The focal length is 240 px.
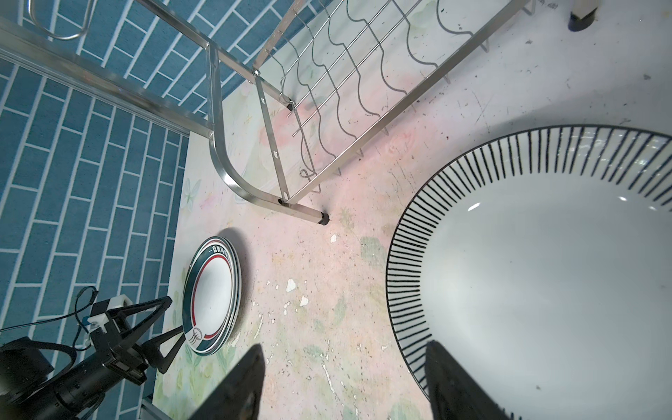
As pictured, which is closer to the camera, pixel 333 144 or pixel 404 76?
pixel 404 76

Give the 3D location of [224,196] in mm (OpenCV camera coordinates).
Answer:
(-262, -44, 539)

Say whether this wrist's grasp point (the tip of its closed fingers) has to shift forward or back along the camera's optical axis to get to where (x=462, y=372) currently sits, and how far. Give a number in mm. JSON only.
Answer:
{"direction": "back", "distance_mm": 19}

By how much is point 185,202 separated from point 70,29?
383mm

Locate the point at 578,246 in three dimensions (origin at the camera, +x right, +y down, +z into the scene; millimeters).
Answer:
(166, 19, 164)

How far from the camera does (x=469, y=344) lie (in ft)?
0.632

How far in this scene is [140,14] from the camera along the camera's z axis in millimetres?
463

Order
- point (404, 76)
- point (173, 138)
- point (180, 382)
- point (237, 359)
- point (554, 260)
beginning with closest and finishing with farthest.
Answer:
1. point (554, 260)
2. point (404, 76)
3. point (237, 359)
4. point (180, 382)
5. point (173, 138)

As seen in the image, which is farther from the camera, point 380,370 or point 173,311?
point 173,311

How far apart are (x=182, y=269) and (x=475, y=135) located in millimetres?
669

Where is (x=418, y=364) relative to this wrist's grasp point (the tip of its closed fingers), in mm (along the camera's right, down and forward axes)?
(64, 62, 98)

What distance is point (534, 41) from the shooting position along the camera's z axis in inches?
8.76

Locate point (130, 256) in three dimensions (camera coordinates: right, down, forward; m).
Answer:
(-0.548, 0.094, 0.617)

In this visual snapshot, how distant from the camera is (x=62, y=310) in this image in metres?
0.513

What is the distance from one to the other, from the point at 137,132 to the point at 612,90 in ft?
3.078

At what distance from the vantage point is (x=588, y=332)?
6.05 inches

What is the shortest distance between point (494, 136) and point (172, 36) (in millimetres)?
647

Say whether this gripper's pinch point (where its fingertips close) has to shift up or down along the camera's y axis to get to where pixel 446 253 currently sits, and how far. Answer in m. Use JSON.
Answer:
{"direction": "up", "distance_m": 0.021}

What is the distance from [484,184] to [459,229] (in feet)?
0.132

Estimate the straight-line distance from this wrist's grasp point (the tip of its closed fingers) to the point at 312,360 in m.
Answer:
0.251

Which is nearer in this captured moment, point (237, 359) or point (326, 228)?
point (326, 228)

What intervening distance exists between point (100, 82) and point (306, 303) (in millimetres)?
297

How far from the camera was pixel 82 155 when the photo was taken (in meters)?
0.578

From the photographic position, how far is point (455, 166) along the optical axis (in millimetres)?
192

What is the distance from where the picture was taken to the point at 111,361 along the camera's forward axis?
32.7 centimetres

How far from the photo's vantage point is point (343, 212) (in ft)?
1.058

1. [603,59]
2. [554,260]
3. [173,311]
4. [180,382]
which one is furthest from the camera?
[173,311]
